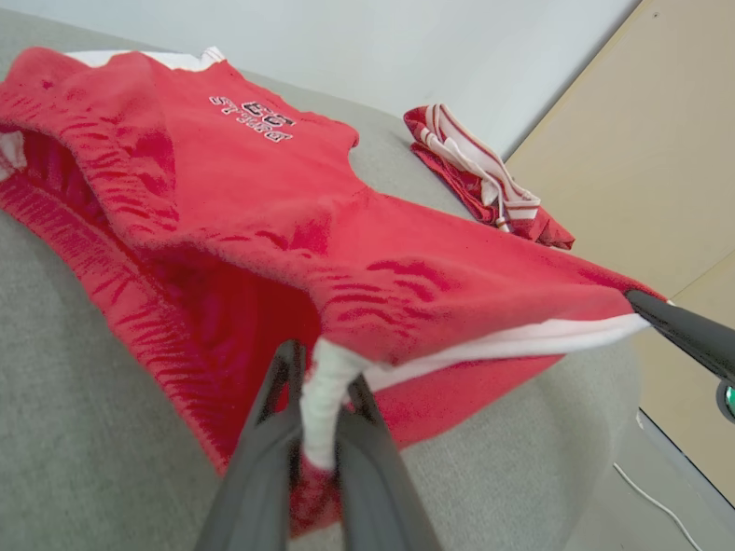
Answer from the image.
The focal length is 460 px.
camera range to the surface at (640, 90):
119.8 centimeters
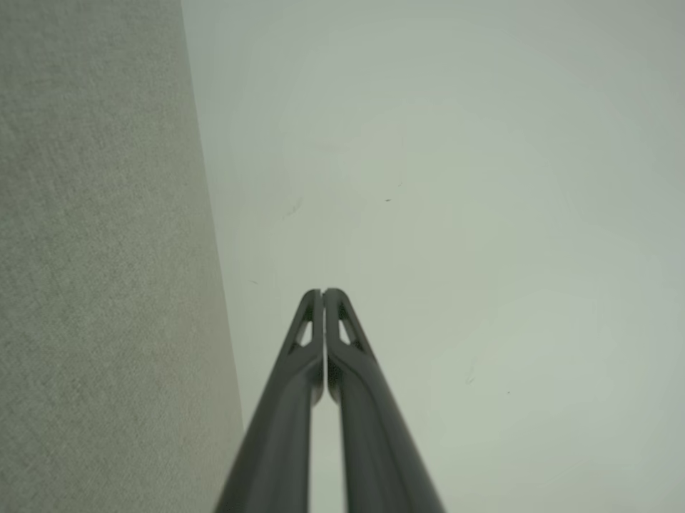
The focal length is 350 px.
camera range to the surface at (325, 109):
51.1 centimeters
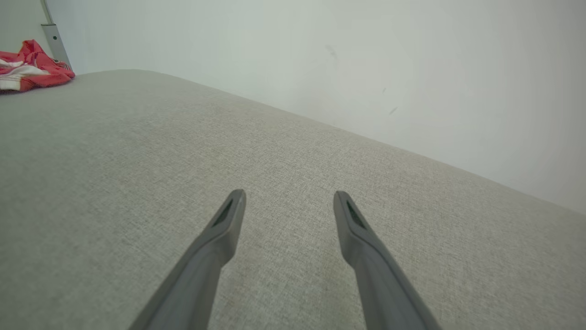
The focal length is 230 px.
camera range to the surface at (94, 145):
20.1 centimeters
